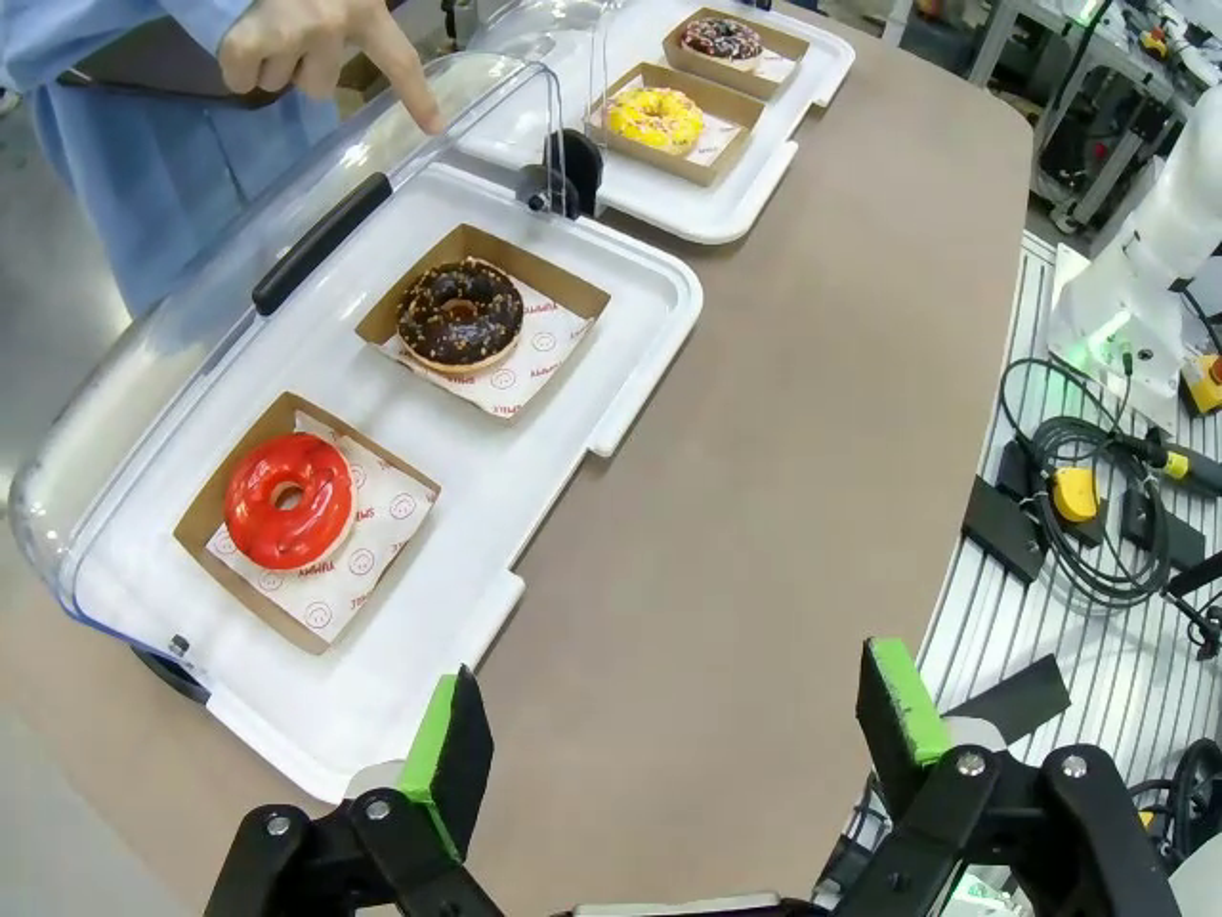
width of the nut-topped donut near (464, 310) in scene: 94 millimetres
depth reading for the red donut near (287, 533): 397 millimetres
further back: the white tray near (333, 715) or the box near (722, 104): The box
